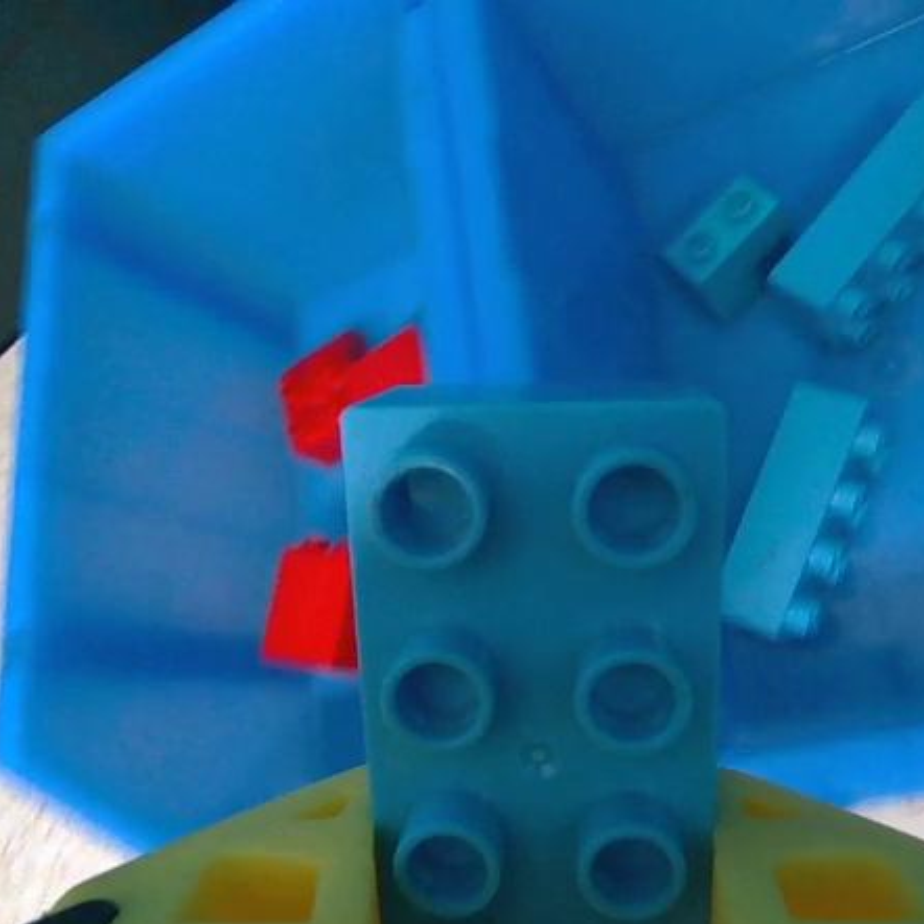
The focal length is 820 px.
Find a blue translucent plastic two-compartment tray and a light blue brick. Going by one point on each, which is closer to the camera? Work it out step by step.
Blue translucent plastic two-compartment tray: pixel (320, 168), depth ≈ 27.8 cm
Light blue brick: pixel (536, 534), depth ≈ 6.6 cm
Depths: 6.6 < 27.8
Closer: light blue brick
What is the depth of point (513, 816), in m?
0.07
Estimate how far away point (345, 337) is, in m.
0.32
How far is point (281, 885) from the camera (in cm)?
6.9
